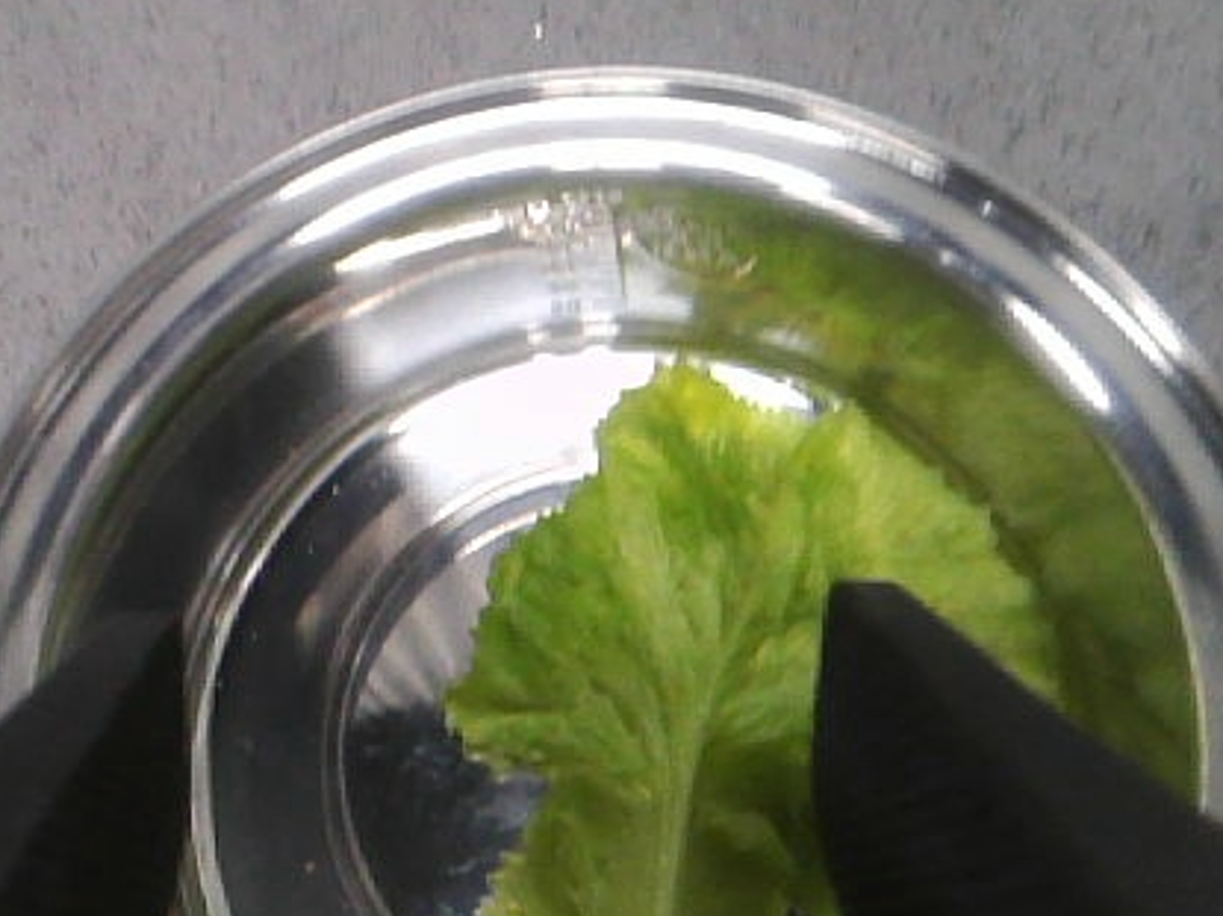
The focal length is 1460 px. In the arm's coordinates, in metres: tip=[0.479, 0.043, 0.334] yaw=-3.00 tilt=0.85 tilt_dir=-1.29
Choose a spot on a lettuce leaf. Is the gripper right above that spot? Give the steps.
Lettuce leaf: pixel (649, 637)
Where the gripper would land: (621, 896)
Gap right in the picture: about 0.007 m
Gap up in the picture: about 0.052 m
Picture right, in the arm's axes = (cos(yaw), sin(yaw)) = (cos(-3.00), sin(-3.00)) = (-0.990, -0.141)
Picture up, in the arm's axes = (-sin(yaw), cos(yaw)) = (0.141, -0.990)
Move = gap right * picture right + gap up * picture up = 0.007 * (-0.990, -0.141) + 0.052 * (0.141, -0.990) = (0.000, -0.052) m
Goal = tip + move = (0.479, 0.043) + (0.000, -0.052) = (0.479, -0.009) m
Distance to move = sqrt(0.000^2 + (-0.052)^2) = 0.052 m
Lined up (within 0.02 m)? 0.052 >= 0.02, so no
